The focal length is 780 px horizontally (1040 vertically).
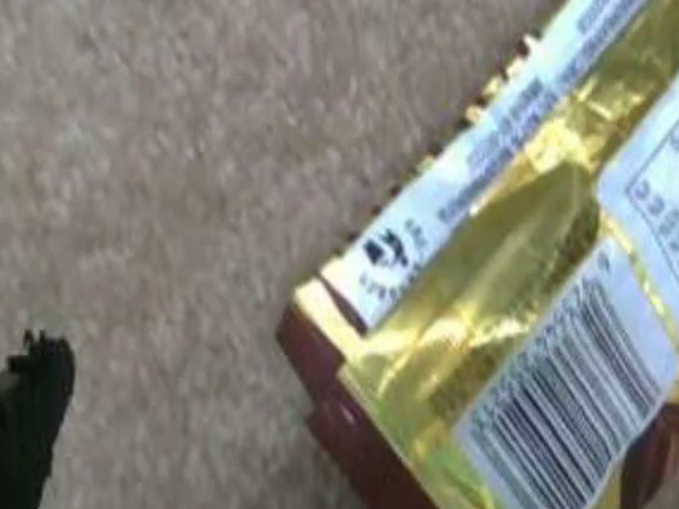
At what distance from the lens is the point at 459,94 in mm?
168

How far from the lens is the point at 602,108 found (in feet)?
0.49

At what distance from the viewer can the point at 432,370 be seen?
14.0 centimetres

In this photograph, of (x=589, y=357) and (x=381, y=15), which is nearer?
(x=589, y=357)

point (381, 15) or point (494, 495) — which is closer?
point (494, 495)

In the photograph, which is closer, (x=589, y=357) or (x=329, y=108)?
(x=589, y=357)

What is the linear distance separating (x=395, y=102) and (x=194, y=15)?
1.75 inches

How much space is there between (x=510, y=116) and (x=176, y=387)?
77mm

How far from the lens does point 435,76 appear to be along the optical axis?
16.9 centimetres

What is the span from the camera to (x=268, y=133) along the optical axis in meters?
0.16

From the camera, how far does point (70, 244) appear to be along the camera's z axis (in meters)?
0.15

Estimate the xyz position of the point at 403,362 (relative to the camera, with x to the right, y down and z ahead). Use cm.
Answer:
(1.2, 1.5, 14.1)

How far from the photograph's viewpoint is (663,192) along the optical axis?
14.6cm

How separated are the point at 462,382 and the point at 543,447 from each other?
0.055ft

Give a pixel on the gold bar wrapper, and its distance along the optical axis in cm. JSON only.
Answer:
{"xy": [609, 227], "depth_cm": 14.4}

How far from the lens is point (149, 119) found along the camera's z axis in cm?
16.2

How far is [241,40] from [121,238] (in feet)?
0.13

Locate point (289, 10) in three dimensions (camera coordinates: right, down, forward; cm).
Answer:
(-1.1, -3.8, 16.9)
